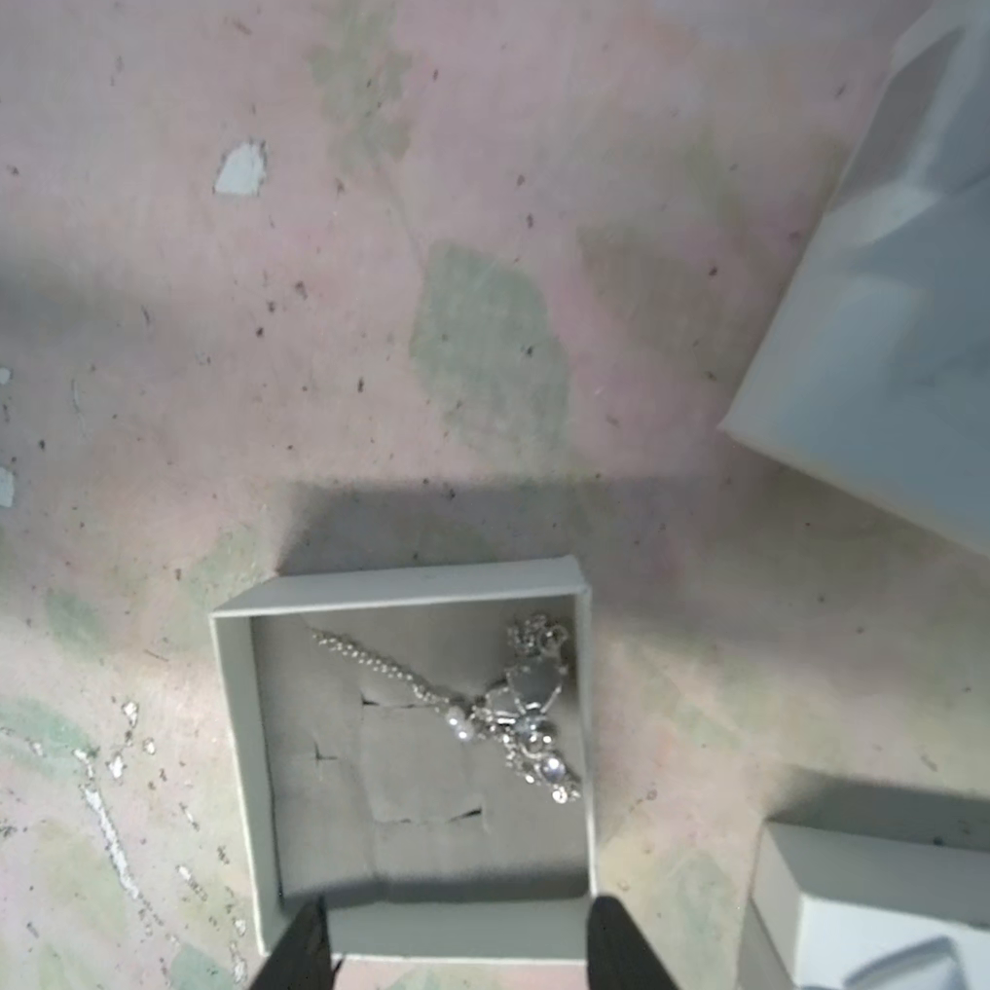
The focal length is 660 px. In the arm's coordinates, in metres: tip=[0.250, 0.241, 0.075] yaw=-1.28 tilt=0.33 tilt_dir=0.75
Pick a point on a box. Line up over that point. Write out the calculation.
Box: at (393, 820)
Going straight down, the gripper lands at: (486, 744)
Error right in the image ≈ -0.022 m
Error up in the image ≈ -0.020 m
Image right, in the arm's axes = (cos(yaw), sin(yaw)) = (cos(-1.28), sin(-1.28)) = (0.287, -0.958)
Image up, in the arm's axes = (-sin(yaw), cos(yaw)) = (0.958, 0.287)
Move = error right * image right + error up * image up = -0.022 * (0.287, -0.958) + (-0.020) * (0.958, 0.287) = (-0.025, 0.015) m
New position = tip + move = (0.250, 0.241) + (-0.025, 0.015) = (0.225, 0.256) m
Distance to move = sqrt((-0.025)^2 + 0.015^2) = 0.029 m
Already lined up (within 0.02 m)? 0.029 >= 0.02, so no
